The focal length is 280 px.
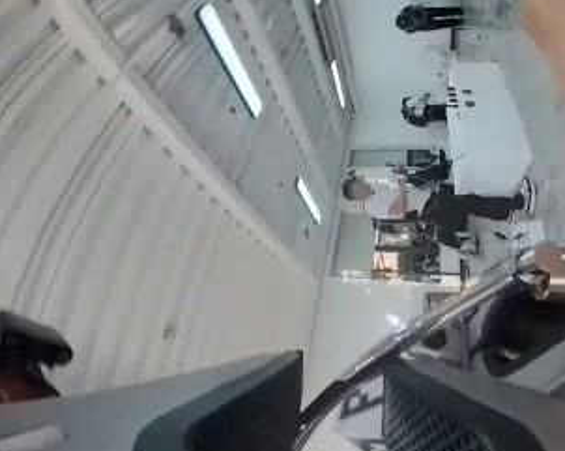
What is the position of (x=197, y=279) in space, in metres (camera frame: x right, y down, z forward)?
(-0.823, 0.515, 2.743)

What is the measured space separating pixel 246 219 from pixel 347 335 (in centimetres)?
300.2

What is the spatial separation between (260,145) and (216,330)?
2.309m

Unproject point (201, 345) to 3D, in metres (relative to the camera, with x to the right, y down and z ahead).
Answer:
(-0.844, 1.186, 2.778)

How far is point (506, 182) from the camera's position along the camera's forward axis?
2154 millimetres

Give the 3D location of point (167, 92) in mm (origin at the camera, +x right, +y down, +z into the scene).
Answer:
(-1006, -1096, 2272)

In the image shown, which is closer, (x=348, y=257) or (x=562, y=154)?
(x=562, y=154)

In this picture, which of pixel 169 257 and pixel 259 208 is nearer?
pixel 169 257

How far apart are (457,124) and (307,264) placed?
3.420m

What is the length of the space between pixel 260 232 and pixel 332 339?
2670 mm

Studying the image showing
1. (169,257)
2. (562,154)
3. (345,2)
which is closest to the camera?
(562,154)

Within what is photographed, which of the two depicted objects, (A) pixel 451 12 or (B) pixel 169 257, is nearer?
(B) pixel 169 257

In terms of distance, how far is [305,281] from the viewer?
5.030m

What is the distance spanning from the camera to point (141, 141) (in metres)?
2.115

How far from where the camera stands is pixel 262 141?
3.714 m

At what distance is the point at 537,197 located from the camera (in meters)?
1.767

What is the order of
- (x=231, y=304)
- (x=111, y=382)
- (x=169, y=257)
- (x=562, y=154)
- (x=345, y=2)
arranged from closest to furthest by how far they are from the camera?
(x=562, y=154) → (x=111, y=382) → (x=169, y=257) → (x=231, y=304) → (x=345, y=2)

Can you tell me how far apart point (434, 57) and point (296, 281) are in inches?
215.03

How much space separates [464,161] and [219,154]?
241.7 cm

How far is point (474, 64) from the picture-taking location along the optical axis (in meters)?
2.431

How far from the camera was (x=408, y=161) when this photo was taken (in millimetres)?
5619

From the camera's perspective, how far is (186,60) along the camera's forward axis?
7.872 ft

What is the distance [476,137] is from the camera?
2085mm
